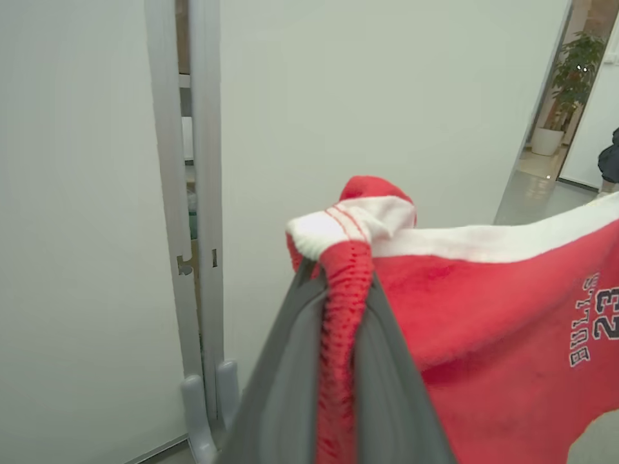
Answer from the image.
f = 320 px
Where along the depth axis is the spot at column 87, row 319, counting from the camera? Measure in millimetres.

Roughly 462 mm

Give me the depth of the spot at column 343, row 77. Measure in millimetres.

Roughly 515 mm

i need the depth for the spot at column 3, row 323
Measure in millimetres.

Roughly 405 mm

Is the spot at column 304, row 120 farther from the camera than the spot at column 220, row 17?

Yes

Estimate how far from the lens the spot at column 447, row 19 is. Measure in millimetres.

Roughly 576 mm

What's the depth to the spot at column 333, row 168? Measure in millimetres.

Roughly 587 mm

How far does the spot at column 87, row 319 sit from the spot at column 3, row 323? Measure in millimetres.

Roughly 93 mm

